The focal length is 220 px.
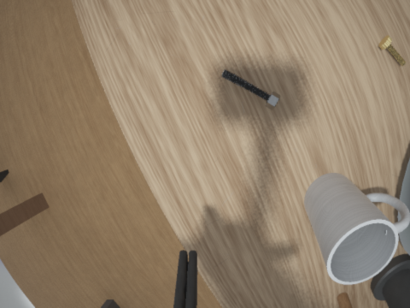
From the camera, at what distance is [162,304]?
4.669ft

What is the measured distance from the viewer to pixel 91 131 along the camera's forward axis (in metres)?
1.179

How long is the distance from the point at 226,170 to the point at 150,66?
152 millimetres

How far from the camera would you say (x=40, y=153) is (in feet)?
4.409

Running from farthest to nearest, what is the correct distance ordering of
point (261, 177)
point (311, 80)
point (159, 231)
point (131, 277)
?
point (131, 277), point (159, 231), point (261, 177), point (311, 80)

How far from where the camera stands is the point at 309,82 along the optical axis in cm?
20.9

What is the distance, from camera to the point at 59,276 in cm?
173.9

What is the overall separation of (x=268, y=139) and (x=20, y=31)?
2.059 m

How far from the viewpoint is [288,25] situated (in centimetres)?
19.9

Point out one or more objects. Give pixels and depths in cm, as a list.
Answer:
- mug (343, 216): 14.5 cm
- bolt (248, 87): 21.6 cm

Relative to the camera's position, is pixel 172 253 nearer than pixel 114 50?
No

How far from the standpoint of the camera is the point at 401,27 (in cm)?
16.1

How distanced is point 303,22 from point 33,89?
1751mm

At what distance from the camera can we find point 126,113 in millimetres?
264

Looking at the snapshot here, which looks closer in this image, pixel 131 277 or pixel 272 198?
pixel 272 198

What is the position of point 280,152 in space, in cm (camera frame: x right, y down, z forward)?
(8.3, -0.1, 23.4)

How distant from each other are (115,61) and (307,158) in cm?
26.1

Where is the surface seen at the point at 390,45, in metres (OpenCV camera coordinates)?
(0.204, -0.119, 0.163)
